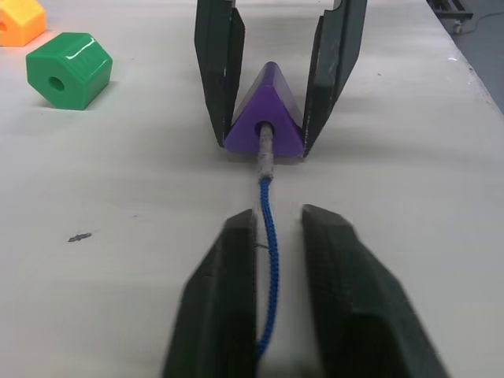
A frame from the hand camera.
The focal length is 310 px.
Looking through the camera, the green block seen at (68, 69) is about 14.5 centimetres away.
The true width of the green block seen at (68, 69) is 4.0 centimetres.
